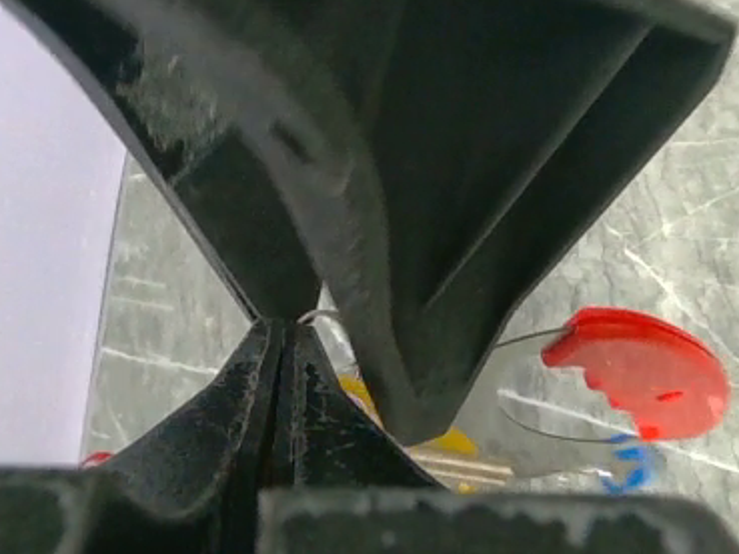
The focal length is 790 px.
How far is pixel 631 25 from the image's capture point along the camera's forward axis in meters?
0.091

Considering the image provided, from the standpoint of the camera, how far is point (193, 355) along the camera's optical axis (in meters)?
0.570

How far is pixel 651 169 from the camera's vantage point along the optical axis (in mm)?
395

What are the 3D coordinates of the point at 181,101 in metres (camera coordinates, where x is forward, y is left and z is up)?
(0.124, 0.030, 0.029)

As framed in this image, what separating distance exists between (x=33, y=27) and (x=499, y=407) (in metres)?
0.337

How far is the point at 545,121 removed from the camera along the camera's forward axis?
100 mm

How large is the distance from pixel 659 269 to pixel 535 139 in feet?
0.984

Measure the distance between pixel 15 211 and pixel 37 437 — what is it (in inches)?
7.38

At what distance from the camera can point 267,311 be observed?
156 millimetres

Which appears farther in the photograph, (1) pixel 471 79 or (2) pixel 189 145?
(2) pixel 189 145

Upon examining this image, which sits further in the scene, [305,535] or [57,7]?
[57,7]

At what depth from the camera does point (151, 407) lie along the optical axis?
58.1cm

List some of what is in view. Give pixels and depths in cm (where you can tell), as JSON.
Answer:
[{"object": "keyring", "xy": [645, 373]}, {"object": "tan-gold key", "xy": [453, 451]}, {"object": "blue key", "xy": [631, 467], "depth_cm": 35.8}]

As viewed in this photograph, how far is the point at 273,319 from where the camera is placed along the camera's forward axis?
147mm

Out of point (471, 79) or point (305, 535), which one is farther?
point (471, 79)

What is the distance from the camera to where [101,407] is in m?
0.621

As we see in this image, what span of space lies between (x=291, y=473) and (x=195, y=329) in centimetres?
51.0

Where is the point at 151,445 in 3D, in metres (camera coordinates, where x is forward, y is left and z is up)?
(0.088, 0.025, -0.019)
